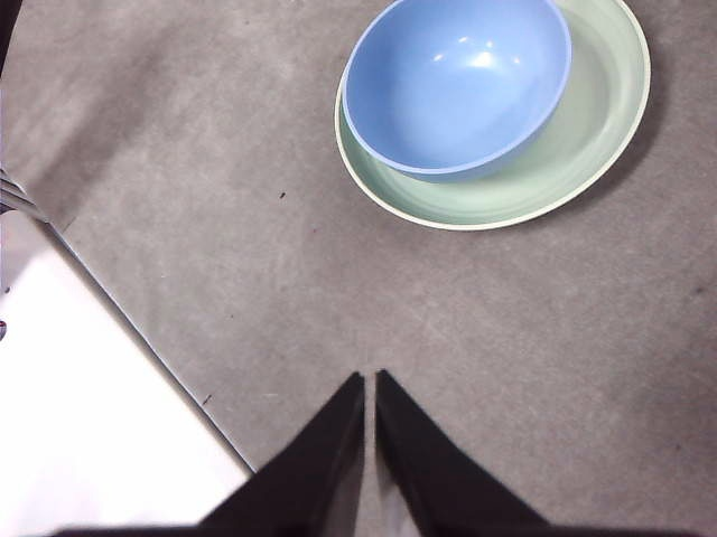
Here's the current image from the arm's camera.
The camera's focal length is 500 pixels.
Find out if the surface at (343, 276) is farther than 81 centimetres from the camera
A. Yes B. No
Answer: B
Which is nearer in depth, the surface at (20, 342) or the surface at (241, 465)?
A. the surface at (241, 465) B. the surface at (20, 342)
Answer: A
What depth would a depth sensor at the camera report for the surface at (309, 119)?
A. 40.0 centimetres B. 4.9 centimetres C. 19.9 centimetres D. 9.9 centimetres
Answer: A
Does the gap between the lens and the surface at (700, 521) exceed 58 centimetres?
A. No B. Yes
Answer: A
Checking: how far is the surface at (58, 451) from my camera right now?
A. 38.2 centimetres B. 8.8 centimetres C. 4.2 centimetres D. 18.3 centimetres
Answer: A
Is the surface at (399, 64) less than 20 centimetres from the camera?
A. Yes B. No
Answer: B
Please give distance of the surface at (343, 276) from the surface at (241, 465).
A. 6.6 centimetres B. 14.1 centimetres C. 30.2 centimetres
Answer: B
